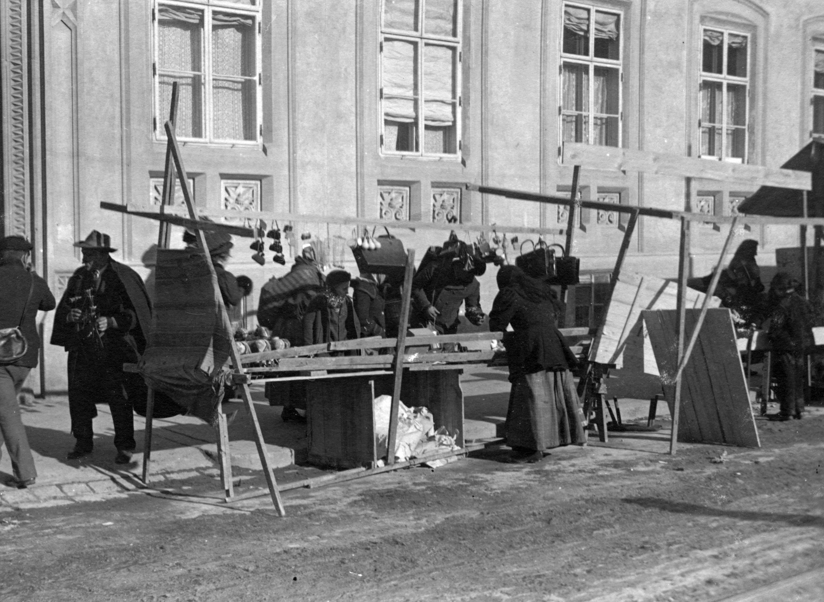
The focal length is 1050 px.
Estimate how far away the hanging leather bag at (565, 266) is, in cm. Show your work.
Endpoints: (564, 250), (564, 287)
True size ~ 31.2 cm
Size in pixels = 287 - 250 = 37 px
Distance = focal length * true size / size in pixels = 1050 * 31.2 / 37 = 885.4 cm
